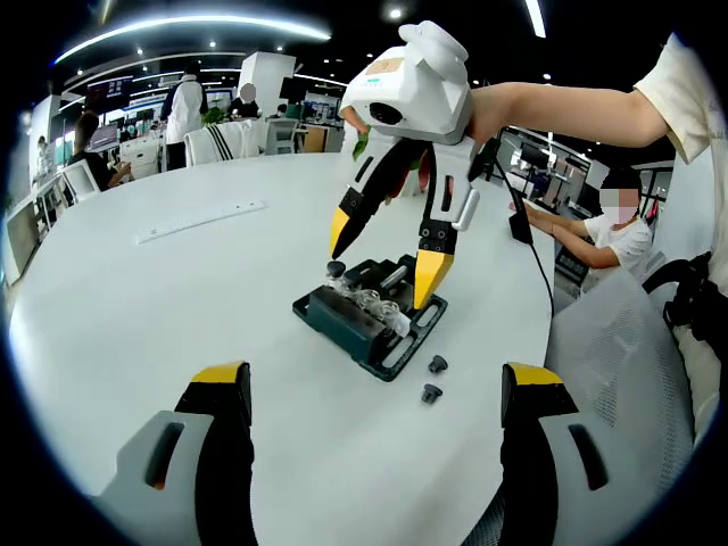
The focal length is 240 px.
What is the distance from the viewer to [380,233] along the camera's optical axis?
1.506ft

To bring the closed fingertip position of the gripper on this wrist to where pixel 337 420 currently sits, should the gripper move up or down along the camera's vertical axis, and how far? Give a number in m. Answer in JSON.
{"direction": "down", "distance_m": 0.066}

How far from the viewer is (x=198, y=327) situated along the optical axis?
0.201 metres

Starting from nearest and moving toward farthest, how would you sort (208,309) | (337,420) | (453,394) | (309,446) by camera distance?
(309,446), (337,420), (453,394), (208,309)

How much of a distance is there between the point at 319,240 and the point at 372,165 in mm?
224

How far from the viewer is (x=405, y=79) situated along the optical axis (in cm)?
10.6

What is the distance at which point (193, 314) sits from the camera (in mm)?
211

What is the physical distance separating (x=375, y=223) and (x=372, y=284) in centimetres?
26.6

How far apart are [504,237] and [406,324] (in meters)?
0.537

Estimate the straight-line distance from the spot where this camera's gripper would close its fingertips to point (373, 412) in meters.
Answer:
0.088

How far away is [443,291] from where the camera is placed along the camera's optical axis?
0.339m

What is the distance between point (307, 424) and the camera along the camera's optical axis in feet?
0.507

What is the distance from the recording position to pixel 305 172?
78.4cm

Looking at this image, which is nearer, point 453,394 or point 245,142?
point 453,394

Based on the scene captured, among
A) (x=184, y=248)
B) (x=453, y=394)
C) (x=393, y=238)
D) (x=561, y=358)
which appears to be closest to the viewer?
(x=453, y=394)

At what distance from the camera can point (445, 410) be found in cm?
18.4

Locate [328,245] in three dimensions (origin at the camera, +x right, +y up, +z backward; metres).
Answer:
(-0.074, 0.033, -0.388)

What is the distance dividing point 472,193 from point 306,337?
19.9 centimetres

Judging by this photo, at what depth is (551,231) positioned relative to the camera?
2.495 ft

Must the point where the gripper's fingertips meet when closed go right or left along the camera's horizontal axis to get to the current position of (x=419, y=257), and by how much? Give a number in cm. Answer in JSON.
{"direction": "right", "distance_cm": 3.0}

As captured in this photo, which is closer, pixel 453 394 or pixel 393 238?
pixel 453 394

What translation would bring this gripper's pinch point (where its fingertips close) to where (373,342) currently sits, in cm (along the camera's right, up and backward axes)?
(-0.3, -0.8, -8.4)

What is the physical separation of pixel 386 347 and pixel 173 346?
22.1 centimetres

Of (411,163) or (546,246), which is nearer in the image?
(411,163)

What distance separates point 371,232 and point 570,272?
273.0 centimetres

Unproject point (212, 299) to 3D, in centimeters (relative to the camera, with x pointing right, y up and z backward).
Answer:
(-19.0, -4.1, -23.7)

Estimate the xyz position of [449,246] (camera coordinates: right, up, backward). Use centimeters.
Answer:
(5.5, 1.4, -16.8)
